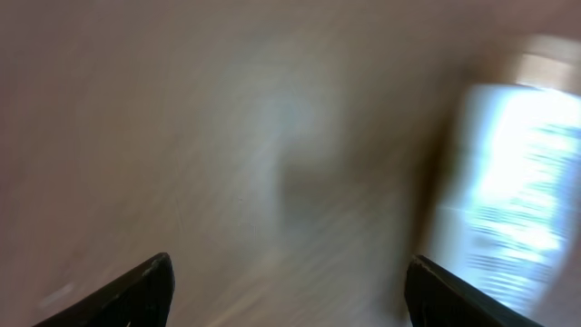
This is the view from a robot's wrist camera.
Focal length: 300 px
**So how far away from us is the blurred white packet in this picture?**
0.160 m

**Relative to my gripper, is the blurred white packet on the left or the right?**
Right

